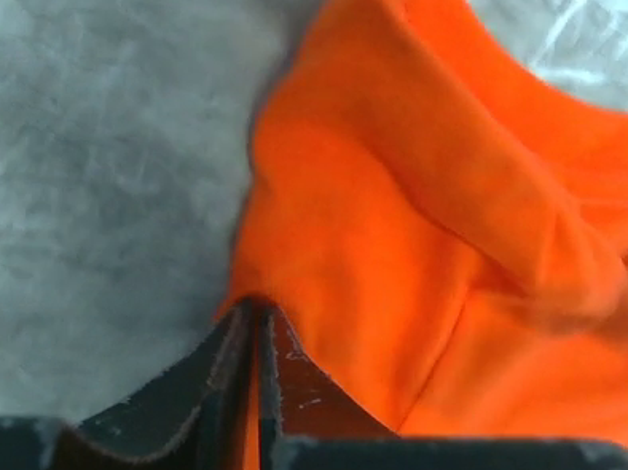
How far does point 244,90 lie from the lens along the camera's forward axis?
0.129 meters

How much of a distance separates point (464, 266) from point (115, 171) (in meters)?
0.092

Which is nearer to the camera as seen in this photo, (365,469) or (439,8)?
(365,469)

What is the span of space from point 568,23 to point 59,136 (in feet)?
0.416

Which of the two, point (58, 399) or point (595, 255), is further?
point (595, 255)

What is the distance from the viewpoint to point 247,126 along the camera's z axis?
0.436ft

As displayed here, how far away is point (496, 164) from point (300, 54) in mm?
53

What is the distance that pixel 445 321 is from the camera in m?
0.169

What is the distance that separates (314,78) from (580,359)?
0.139 metres

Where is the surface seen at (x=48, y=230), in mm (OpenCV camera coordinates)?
(-53, -1, 122)

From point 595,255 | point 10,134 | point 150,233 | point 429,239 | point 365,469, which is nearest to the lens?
point 365,469

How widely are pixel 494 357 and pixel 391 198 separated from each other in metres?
0.065

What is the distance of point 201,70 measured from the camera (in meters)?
0.123

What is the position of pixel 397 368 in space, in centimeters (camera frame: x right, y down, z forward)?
(2.3, 3.6, 17.1)

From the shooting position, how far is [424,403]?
0.180m

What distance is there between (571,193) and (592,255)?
0.72 inches

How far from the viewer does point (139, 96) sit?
0.392ft

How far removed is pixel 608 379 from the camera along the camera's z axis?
21.8 cm

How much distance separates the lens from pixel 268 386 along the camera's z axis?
9.4 centimetres

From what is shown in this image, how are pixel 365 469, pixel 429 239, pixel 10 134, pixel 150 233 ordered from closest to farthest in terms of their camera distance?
1. pixel 365 469
2. pixel 10 134
3. pixel 150 233
4. pixel 429 239

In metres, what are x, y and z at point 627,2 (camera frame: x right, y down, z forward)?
(0.082, -0.061, 0.168)

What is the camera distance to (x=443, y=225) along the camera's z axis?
0.515 ft

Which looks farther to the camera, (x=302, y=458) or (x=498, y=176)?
(x=498, y=176)
